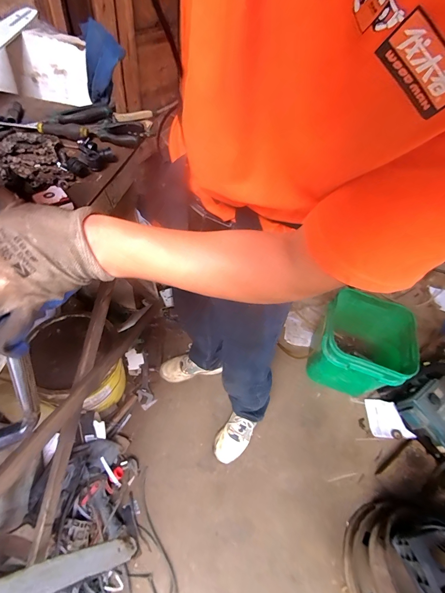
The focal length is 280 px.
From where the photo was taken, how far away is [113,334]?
3.074 feet

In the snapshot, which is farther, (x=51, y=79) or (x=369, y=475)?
(x=369, y=475)

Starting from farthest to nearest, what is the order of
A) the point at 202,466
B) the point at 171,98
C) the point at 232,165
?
the point at 171,98
the point at 202,466
the point at 232,165

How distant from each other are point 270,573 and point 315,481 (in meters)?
0.299

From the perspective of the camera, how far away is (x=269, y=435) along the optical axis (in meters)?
1.091

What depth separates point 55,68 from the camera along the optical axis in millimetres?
661

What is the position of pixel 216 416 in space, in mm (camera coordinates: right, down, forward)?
(-24, 472, 1114)

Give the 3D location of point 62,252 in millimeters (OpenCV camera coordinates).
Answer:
(-144, -40, 255)

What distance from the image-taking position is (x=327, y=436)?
1.123m

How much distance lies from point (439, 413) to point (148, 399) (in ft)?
3.611

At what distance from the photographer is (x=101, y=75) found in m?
0.625

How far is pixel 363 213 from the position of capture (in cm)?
22.1

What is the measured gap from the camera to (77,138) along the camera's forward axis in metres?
0.575

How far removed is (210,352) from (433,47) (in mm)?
932

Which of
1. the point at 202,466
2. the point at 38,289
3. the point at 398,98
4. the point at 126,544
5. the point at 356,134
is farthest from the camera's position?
the point at 202,466

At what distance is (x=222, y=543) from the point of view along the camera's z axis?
34.87 inches

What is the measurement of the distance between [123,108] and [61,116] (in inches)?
24.27

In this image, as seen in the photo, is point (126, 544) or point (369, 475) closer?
point (126, 544)

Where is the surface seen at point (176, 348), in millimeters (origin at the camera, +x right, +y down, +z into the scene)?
(-204, 232, 1258)

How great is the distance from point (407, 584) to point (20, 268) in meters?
1.096

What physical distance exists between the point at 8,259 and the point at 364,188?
29.6 cm

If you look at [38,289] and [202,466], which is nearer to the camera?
[38,289]

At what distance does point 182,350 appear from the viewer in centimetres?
126.1
